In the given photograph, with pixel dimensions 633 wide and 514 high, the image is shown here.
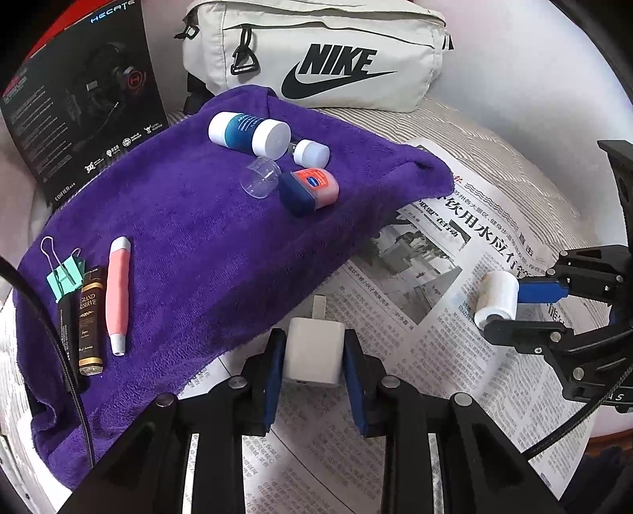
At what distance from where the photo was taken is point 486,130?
29.9 centimetres

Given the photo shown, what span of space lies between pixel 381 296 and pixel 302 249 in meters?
0.061

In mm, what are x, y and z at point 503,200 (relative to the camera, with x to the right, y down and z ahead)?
(203, -79, 190)

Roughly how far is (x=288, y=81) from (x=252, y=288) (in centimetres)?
25.5

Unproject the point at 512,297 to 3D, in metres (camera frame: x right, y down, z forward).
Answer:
(0.122, 0.014, 0.111)

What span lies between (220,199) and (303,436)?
0.168 meters

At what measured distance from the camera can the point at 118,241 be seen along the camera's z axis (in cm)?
13.8

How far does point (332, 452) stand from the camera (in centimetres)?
9.7

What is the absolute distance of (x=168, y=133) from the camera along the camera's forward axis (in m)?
0.181

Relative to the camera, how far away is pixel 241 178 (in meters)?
0.168

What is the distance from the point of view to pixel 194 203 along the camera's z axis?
0.169m

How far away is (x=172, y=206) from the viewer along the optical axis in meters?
0.168

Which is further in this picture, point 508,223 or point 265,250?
point 508,223

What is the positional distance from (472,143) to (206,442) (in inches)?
15.99

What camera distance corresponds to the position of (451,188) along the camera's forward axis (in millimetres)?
179

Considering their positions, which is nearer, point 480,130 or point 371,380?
point 371,380

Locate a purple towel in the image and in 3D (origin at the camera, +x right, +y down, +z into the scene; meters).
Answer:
(206, 245), at (-0.070, -0.019, 0.150)

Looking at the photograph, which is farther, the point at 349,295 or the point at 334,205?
the point at 334,205
